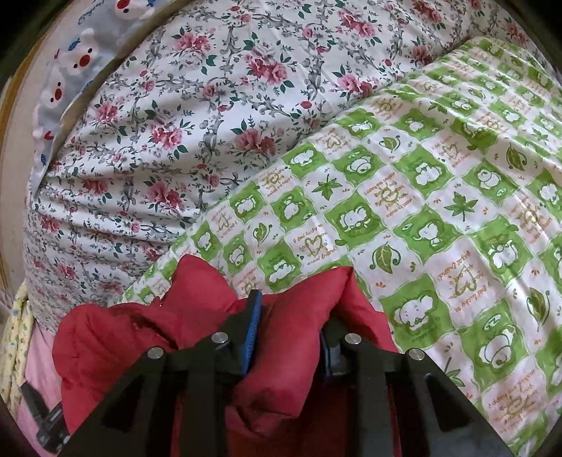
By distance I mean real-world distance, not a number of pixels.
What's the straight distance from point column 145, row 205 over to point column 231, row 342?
roughly 27 cm
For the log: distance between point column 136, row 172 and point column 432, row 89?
Roughly 38 cm in a straight line.
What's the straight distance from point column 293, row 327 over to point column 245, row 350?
Just about 2 cm.
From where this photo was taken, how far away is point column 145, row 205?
The camera is 26 cm from point column 145, row 205.
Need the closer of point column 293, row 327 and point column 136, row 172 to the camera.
The nearer one is point column 293, row 327.
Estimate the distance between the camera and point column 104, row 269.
The camera is 28 cm from point column 104, row 269.
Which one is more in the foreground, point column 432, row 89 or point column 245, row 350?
Pretty sure it's point column 245, row 350.
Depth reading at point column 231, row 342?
8 cm or so.
